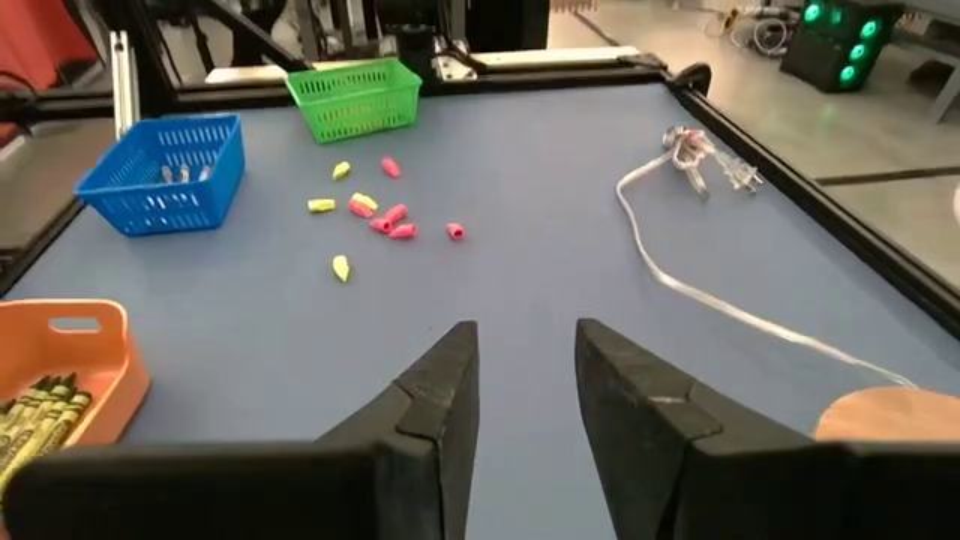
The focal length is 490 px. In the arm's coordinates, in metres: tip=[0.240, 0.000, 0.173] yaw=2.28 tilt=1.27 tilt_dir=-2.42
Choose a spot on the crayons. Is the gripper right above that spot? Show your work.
Crayons: at (38, 408)
Going straight down, the gripper lands: below the image
Offset right in the image ≈ -0.285 m
Offset up in the image ≈ 0.105 m
Image right, in the arm's axes = (cos(yaw), sin(yaw)) = (cos(2.28), sin(2.28)) = (-0.651, 0.759)
Image up, in the arm's axes = (-sin(yaw), cos(yaw)) = (-0.759, -0.651)
Move = offset right * image right + offset up * image up = -0.285 * (-0.651, 0.759) + 0.105 * (-0.759, -0.651) = (0.106, -0.285) m
Goal = tip + move = (0.240, 0.000) + (0.106, -0.285) = (0.346, -0.285) m
Distance to move = sqrt(0.106^2 + (-0.285)^2) = 0.304 m
Lined up (within 0.02 m)? 0.304 >= 0.02, so no
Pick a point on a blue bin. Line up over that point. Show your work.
Blue bin: at (158, 203)
Going straight down, the gripper lands: below the image
Offset right in the image ≈ -0.300 m
Offset up in the image ≈ 0.298 m
Image right, in the arm's axes = (cos(yaw), sin(yaw)) = (cos(2.28), sin(2.28)) = (-0.651, 0.759)
Image up, in the arm's axes = (-sin(yaw), cos(yaw)) = (-0.759, -0.651)
Move = offset right * image right + offset up * image up = -0.300 * (-0.651, 0.759) + 0.298 * (-0.759, -0.651) = (-0.031, -0.422) m
Goal = tip + move = (0.240, 0.000) + (-0.031, -0.422) = (0.209, -0.422) m
Distance to move = sqrt((-0.031)^2 + (-0.422)^2) = 0.423 m
Lined up before the move (within 0.02 m)? 0.423 >= 0.02, so no
